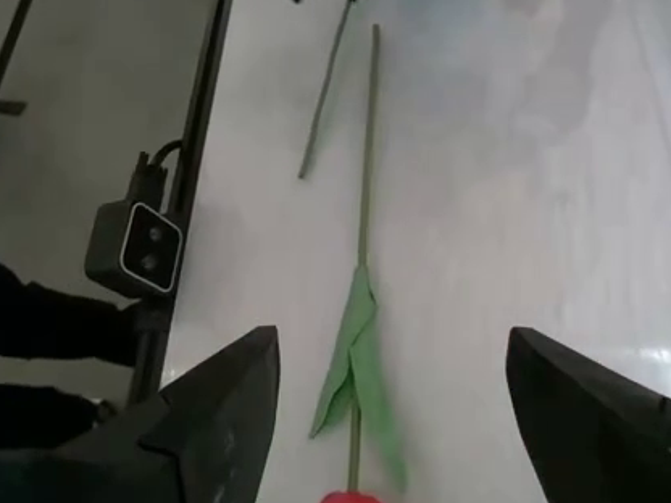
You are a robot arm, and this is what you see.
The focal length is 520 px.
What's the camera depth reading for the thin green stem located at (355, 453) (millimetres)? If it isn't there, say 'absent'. 249mm
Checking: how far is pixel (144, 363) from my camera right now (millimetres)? 308mm
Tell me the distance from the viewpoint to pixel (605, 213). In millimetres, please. 265mm
